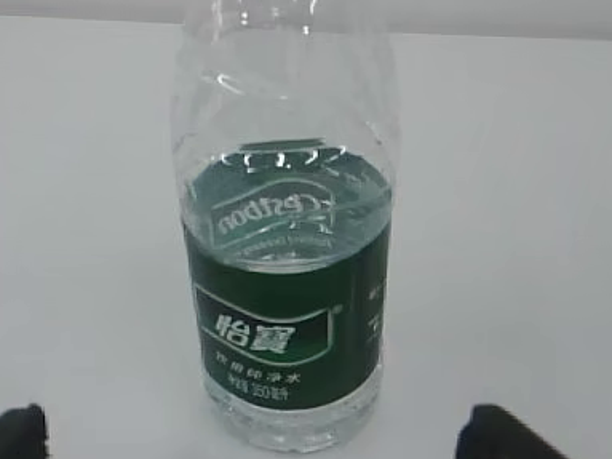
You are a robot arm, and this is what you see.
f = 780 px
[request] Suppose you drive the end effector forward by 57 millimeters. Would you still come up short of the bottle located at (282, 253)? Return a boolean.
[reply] true
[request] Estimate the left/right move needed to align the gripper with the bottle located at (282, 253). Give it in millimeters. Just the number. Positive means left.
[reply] -10
